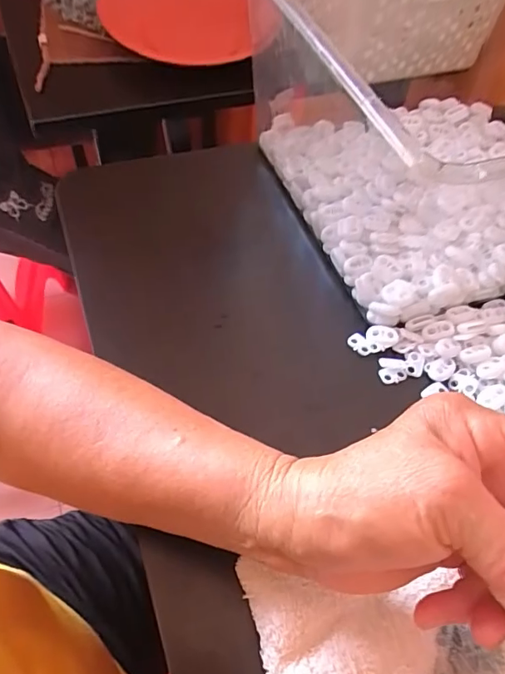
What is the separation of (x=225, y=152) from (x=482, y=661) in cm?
45.3

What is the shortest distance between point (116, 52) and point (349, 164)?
0.945 ft

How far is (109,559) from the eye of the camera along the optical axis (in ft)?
1.415

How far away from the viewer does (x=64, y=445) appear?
23.9 cm

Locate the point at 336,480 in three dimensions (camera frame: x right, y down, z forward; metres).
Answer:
(0.033, 0.058, 0.184)

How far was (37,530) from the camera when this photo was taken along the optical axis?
1.459ft

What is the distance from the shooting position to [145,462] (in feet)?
0.727

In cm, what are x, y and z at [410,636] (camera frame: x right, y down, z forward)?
(7.7, 14.7, 21.7)

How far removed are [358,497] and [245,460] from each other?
0.055 metres

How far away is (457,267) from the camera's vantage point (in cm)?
38.3

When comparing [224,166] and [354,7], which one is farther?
[354,7]

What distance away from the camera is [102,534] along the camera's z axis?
1.470ft

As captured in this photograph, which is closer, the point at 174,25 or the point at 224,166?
the point at 224,166

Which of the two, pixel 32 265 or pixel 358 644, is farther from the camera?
pixel 32 265

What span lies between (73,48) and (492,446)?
595 mm

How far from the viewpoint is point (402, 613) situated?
22.6 cm

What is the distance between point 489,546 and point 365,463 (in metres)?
0.051

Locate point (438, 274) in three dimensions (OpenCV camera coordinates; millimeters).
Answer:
(136, -40, 374)

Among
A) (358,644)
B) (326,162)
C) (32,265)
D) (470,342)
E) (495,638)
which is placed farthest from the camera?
(32,265)

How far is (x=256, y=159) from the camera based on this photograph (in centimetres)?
49.8

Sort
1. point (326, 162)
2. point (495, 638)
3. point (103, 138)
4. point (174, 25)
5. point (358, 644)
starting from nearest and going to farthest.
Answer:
1. point (495, 638)
2. point (358, 644)
3. point (326, 162)
4. point (103, 138)
5. point (174, 25)

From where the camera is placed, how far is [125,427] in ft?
0.769

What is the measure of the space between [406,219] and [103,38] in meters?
0.395
